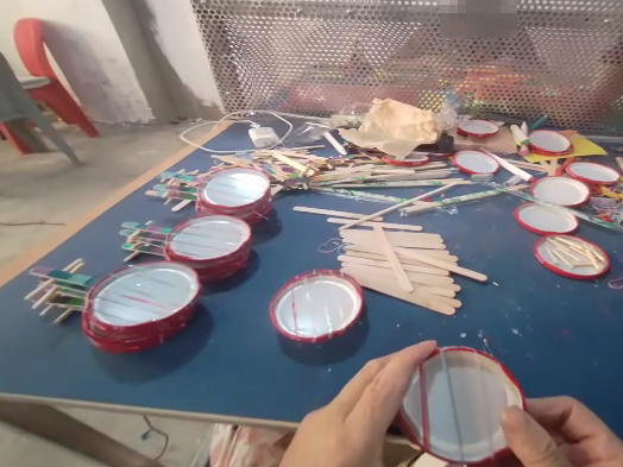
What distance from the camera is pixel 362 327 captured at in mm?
342

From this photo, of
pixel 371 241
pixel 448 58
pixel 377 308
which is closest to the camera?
pixel 377 308

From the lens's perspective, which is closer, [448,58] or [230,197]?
[230,197]

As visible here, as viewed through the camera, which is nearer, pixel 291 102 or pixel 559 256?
pixel 559 256

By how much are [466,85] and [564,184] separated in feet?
1.11

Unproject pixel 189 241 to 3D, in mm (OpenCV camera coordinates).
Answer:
(-111, 5, 403)

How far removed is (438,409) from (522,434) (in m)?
0.05

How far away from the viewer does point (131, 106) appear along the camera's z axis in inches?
102.60

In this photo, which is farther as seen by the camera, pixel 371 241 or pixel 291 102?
pixel 291 102

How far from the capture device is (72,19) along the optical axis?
2.00 metres

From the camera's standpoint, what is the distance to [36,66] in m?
2.26

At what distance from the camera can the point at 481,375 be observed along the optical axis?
24.1 centimetres

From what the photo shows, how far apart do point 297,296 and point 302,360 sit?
0.06 metres

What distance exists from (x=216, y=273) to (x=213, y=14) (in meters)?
0.55

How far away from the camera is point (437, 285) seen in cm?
35.8

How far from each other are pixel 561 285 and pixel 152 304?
35.3 centimetres

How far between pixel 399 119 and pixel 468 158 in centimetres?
14.5

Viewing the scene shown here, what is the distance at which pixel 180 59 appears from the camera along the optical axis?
242.0 cm

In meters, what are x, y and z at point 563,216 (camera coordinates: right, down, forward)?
(0.302, -0.022, 0.408)

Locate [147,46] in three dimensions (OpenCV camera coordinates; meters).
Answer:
(-1.004, -1.512, 2.296)

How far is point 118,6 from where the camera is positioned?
6.432 feet

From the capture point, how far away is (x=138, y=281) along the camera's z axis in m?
0.35

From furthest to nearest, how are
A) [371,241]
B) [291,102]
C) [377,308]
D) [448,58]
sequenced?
1. [448,58]
2. [291,102]
3. [371,241]
4. [377,308]
